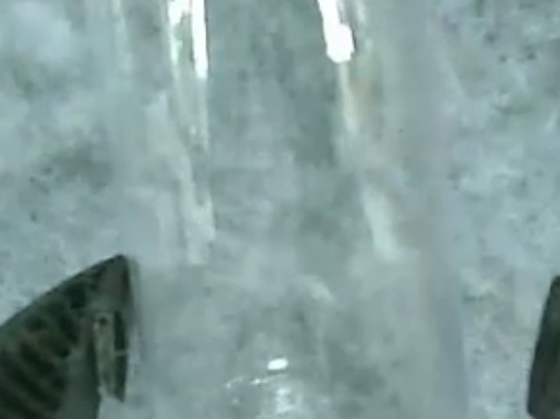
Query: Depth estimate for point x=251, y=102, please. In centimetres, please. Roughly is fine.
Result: 13 cm
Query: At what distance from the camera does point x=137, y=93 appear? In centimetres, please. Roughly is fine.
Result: 13 cm
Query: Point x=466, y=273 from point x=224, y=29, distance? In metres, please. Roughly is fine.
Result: 0.05 m
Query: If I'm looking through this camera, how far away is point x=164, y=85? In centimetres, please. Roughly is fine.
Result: 13 cm
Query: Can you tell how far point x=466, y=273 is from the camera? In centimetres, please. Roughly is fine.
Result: 14 cm
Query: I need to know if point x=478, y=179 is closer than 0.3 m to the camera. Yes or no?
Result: yes
